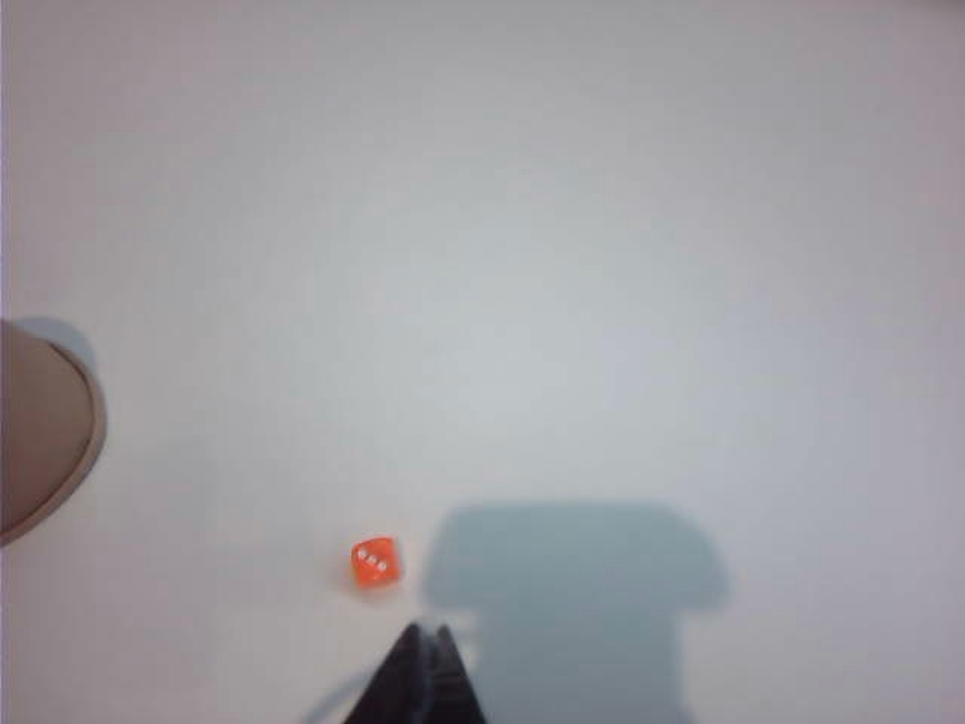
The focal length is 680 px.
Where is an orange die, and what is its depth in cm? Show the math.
Pixel: (373, 563)
Edge pixels: (370, 539), (380, 589)
Size in pixels = √((380 − 370)² + (589 − 539)²) = 51 px
Real size ≈ 1.4 cm
Depth = focal length × real size ÷ size in pixels = 680 × 1.4 ÷ 51 = 18.7 cm
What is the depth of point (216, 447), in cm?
22.3
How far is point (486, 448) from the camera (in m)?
0.22
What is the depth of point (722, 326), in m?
0.24
